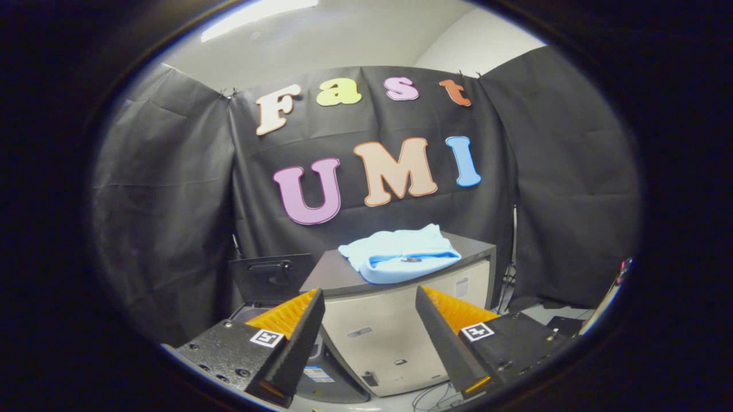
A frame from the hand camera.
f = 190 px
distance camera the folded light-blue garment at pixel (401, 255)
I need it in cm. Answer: 33.7 cm
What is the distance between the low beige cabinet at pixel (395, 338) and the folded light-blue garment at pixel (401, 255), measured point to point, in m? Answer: 0.202 m
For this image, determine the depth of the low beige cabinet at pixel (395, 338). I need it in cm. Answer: 29.2 cm
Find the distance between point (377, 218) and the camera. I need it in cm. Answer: 79.3 cm
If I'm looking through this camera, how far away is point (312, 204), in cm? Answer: 77.0 cm
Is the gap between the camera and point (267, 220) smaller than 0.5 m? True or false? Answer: false
